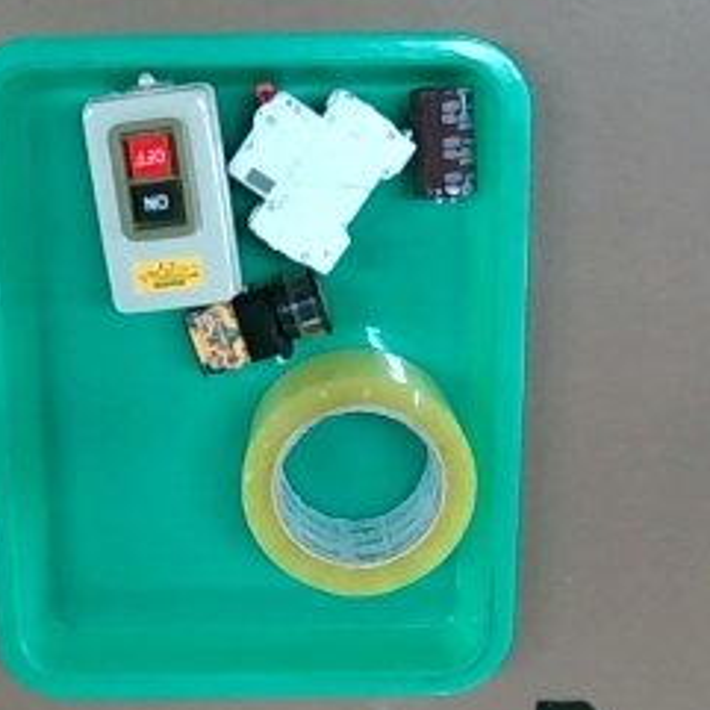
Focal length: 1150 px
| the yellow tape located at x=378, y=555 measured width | 4.3 in |
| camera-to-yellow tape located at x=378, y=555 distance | 21.8 in |
